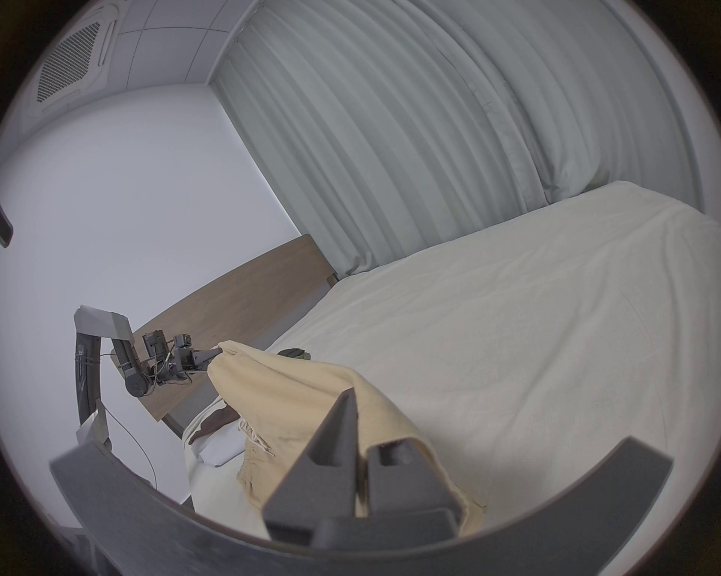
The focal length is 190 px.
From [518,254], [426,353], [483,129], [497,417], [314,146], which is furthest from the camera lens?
[314,146]

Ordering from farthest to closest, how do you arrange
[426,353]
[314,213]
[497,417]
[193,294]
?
[314,213]
[193,294]
[426,353]
[497,417]

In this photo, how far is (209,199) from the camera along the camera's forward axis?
3.453 ft

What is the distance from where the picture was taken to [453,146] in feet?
2.607

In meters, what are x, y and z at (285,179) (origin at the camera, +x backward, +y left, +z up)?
(-1.307, 0.560, 0.828)

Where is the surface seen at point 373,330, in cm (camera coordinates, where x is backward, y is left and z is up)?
(-61.0, -4.3, -13.3)

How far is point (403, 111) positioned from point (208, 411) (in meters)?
1.695

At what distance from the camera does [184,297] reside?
814 mm

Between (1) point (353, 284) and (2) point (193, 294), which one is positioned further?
(1) point (353, 284)

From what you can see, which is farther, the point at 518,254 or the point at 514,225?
the point at 514,225

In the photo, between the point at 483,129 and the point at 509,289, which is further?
the point at 483,129

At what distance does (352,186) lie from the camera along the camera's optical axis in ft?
3.891

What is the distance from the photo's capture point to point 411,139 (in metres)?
0.866

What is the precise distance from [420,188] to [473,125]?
449 millimetres

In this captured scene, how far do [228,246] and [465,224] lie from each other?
1.453m

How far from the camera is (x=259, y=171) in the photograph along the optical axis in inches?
53.85

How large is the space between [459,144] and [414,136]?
0.238m

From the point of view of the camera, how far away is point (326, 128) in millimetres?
1017

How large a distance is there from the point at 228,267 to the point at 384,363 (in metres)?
1.142

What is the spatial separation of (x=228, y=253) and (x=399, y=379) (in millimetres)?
1256

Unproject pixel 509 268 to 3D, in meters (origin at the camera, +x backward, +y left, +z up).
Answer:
(-0.479, -0.436, 0.059)

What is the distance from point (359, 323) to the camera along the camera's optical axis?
707 mm

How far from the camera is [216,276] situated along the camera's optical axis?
40.12 inches
